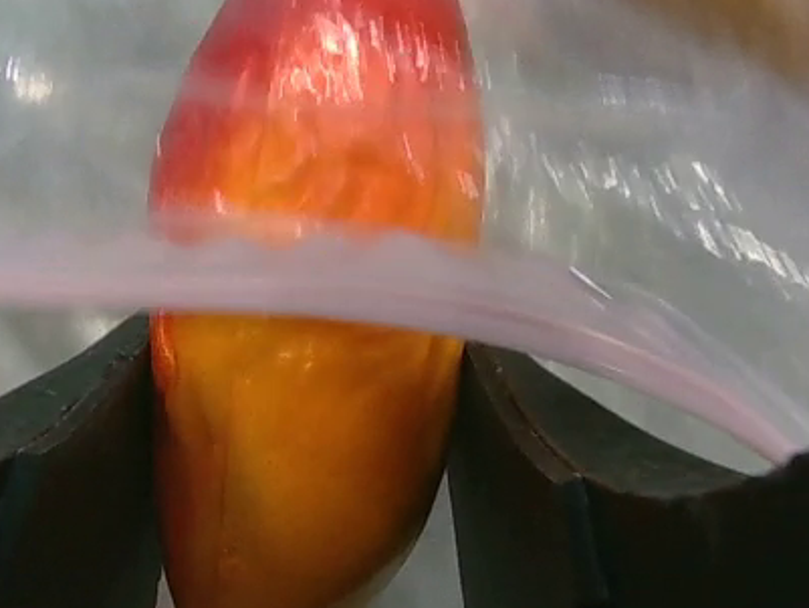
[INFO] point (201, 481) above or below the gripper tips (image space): Below.
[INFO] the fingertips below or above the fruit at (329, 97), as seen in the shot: Below.
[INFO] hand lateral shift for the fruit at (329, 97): 4mm to the right.
